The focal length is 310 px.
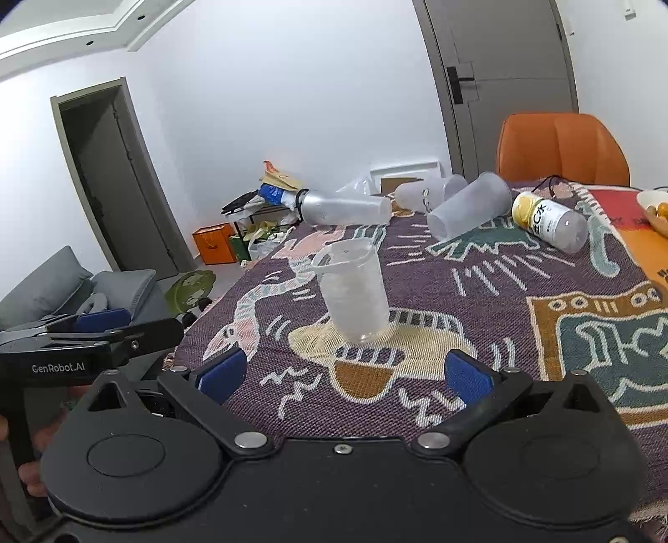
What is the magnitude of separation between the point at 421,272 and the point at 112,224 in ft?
10.593

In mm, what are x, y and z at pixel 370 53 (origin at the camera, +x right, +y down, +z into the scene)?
(165, -1319, 1494)

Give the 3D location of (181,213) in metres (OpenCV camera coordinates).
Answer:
(-1.488, -0.586, 2.569)

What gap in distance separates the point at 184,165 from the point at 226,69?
95.0 centimetres

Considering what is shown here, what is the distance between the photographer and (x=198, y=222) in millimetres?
2663

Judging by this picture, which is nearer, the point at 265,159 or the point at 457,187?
the point at 457,187

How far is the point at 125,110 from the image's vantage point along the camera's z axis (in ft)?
6.369

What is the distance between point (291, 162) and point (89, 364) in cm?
213.5

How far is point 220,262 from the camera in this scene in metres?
2.603

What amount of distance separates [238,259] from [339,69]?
5.341ft

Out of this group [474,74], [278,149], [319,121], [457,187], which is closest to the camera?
[457,187]

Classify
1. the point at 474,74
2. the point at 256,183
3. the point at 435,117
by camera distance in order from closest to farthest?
the point at 474,74
the point at 435,117
the point at 256,183

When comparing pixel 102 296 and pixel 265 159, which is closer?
pixel 102 296

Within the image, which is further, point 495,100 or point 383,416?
point 495,100

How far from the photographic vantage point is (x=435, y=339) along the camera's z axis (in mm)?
309

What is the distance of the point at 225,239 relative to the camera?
2.447m

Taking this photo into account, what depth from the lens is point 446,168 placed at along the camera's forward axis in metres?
1.745

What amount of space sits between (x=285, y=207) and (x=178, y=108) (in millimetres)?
1366

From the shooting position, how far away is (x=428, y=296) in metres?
0.373

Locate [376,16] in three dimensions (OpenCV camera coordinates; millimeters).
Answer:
(198, -1523, 1346)

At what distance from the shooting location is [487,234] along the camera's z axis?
0.455m

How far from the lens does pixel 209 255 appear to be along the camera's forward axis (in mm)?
2620

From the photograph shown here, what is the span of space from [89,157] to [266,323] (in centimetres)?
321.3
